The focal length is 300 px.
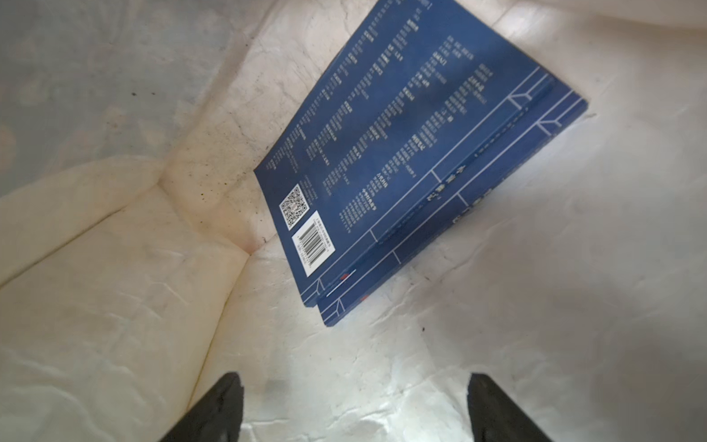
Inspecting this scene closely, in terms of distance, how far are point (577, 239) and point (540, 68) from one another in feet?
0.249

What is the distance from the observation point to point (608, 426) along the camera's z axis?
0.115 m

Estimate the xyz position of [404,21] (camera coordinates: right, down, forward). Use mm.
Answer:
(31, -112, 181)

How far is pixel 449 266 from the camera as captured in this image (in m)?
0.168

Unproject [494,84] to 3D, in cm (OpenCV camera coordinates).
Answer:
(7.1, -6.4, 15.1)

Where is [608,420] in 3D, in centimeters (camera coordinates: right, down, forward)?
(9.9, 7.2, 11.5)

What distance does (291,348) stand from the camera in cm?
20.4

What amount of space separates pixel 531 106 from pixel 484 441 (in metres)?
0.133

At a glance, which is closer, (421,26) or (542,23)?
(542,23)

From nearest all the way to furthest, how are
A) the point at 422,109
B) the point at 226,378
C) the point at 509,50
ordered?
the point at 226,378
the point at 509,50
the point at 422,109

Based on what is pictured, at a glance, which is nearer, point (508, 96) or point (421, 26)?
point (508, 96)

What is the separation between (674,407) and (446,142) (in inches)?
5.23

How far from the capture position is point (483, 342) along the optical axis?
149 mm

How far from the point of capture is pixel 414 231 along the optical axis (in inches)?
6.84

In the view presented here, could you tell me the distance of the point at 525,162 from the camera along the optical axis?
0.148m

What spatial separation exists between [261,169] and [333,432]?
182 millimetres

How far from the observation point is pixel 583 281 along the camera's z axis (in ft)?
0.424

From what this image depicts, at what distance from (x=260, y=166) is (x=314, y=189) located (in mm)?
63

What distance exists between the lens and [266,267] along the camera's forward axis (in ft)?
0.814

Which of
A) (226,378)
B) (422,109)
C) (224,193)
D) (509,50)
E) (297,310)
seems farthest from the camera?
(224,193)

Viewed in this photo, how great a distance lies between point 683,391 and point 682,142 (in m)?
0.087

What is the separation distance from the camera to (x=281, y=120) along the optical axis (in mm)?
238

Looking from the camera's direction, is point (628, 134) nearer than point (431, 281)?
Yes
